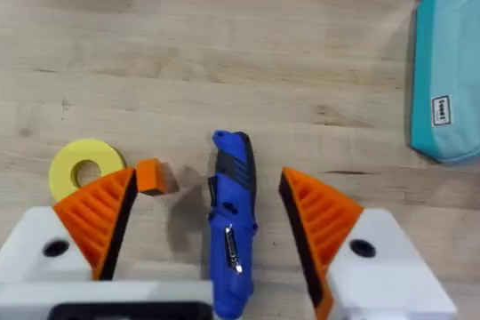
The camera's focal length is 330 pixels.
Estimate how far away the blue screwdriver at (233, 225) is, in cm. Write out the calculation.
True size: about 5.3 cm
Opposite edges: (209, 225), (257, 225)
Size in pixels = 257 - 209 = 48 px
Distance from the camera = focal length * true size / size in pixels = 330 * 5.3 / 48 = 36.4 cm
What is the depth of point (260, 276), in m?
0.380
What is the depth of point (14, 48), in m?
0.434
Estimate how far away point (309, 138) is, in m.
0.408
